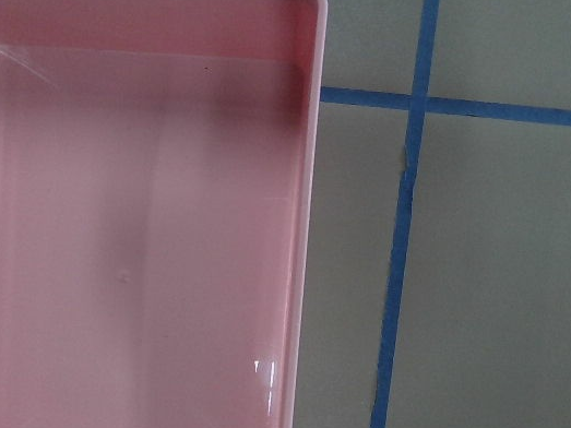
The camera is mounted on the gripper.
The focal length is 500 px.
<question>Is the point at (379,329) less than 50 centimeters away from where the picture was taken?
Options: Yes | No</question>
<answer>Yes</answer>
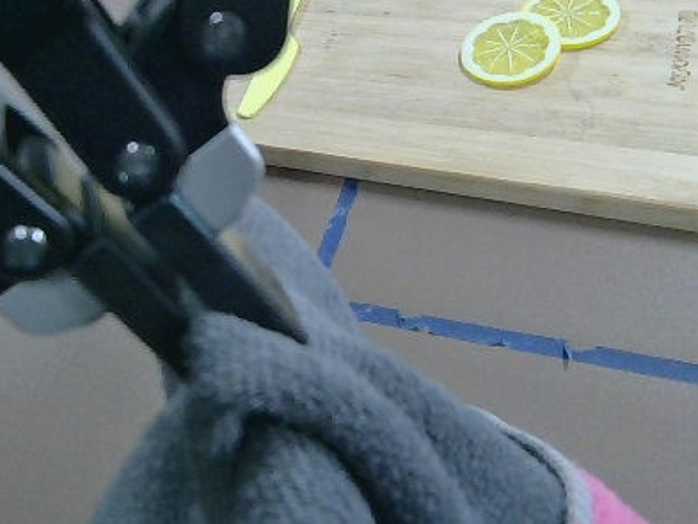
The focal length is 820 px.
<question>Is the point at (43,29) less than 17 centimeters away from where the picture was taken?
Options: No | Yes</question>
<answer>Yes</answer>
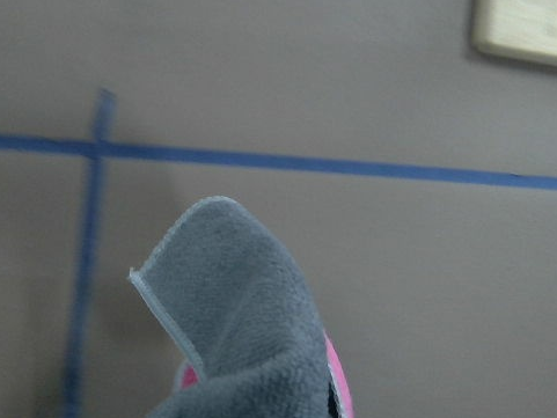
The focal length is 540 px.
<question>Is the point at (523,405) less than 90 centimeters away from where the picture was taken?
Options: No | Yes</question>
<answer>Yes</answer>
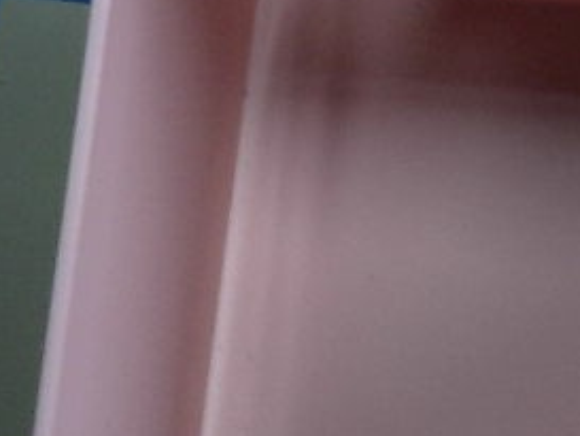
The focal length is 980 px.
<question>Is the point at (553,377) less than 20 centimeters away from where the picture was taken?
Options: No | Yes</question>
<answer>No</answer>
